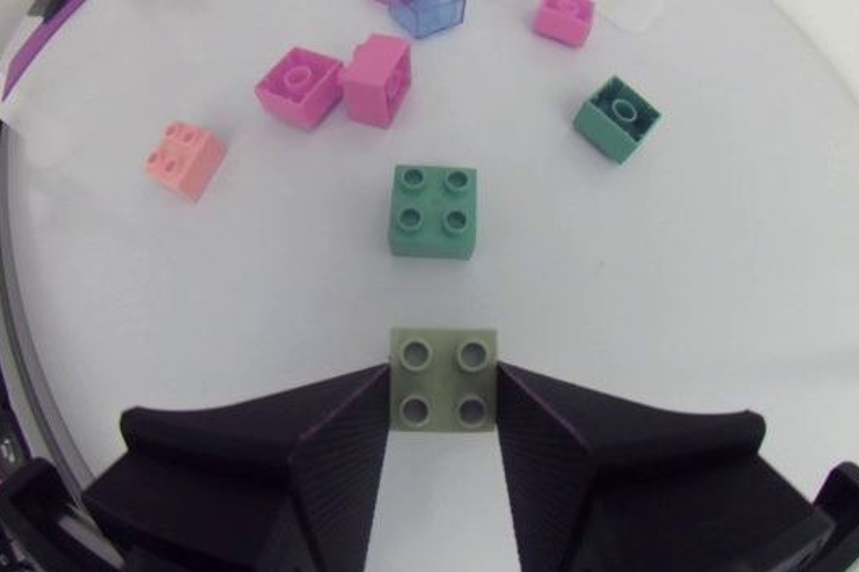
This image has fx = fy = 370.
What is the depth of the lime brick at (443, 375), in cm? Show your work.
Physical span ≈ 2.9 cm
Opposite edges: (443, 329), (443, 431)
Span in pixels = 431 - 329 = 102 px
Depth = focal length · physical span / span in pixels = 370 · 2.9 / 102 = 10.5 cm
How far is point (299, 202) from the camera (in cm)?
15.1
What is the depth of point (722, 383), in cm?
14.2
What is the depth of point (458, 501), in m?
0.126
